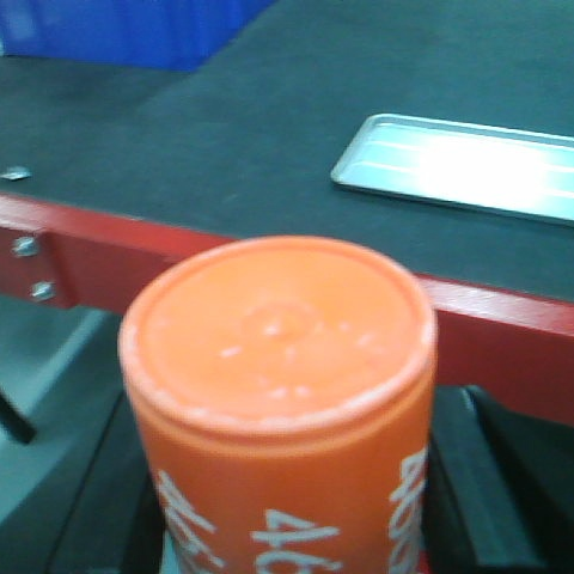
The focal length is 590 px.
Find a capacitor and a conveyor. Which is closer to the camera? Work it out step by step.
Capacitor: at (280, 360), depth ≈ 7.8 cm
Conveyor: at (203, 133), depth ≈ 63.9 cm
Depths: 7.8 < 63.9
Answer: capacitor
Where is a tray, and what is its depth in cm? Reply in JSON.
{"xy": [477, 168], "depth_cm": 54.2}
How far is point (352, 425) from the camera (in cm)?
7.0
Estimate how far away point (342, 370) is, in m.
0.07
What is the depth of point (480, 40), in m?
0.77
